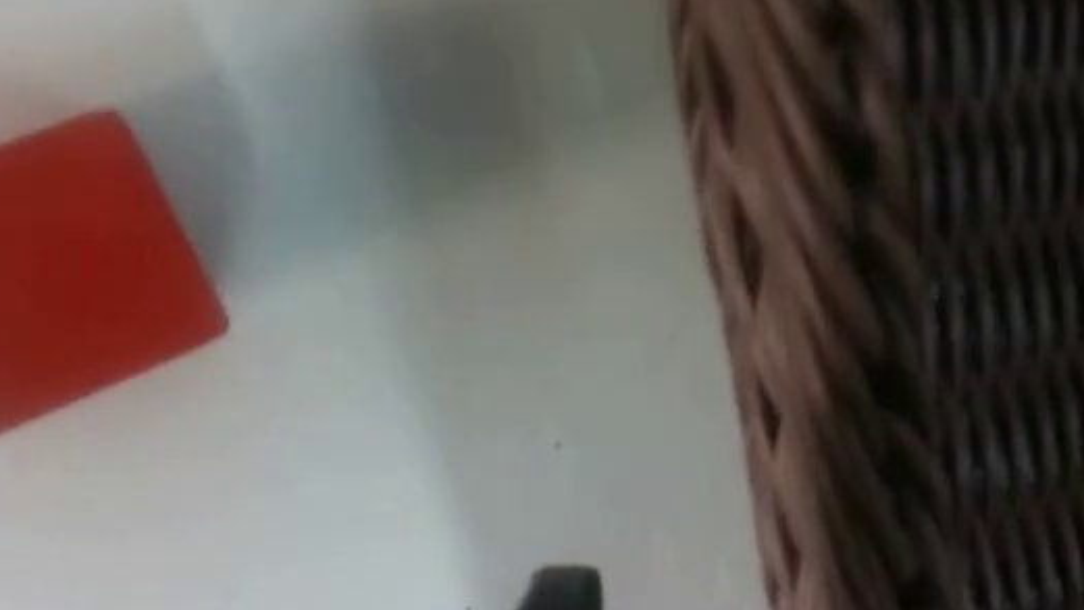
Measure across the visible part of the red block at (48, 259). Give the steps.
Physical size: about 2.8 cm
Endpoints: (2, 149), (103, 386)
Size in pixels = sqrt((103 - 2)^2 + (386 - 149)^2) = 258 px
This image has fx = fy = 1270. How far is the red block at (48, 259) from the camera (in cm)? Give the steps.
Distance from the camera = focal length * physical size / size in pixels = 1270 * 2.8 / 258 = 13.8 cm
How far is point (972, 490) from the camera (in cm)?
21.3
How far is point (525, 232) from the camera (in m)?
0.19
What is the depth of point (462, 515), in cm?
19.3
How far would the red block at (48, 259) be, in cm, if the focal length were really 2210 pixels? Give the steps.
Distance from the camera = focal length * physical size / size in pixels = 2210 * 2.8 / 258 = 24.0 cm
